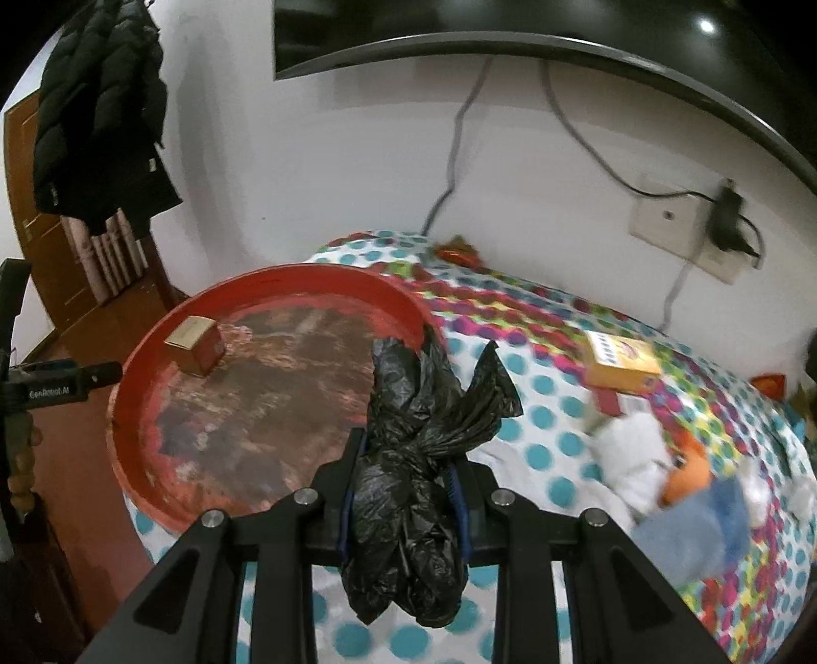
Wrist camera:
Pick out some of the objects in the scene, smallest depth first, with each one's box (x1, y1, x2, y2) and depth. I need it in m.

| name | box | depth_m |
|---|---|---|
| white cloth | [576, 482, 635, 535] | 0.164 |
| white cloth | [591, 413, 671, 517] | 0.171 |
| small cardboard box | [583, 388, 652, 435] | 0.216 |
| yellow box | [583, 331, 661, 394] | 0.248 |
| small cardboard box | [165, 316, 225, 377] | 0.254 |
| red round tray | [108, 264, 442, 533] | 0.279 |

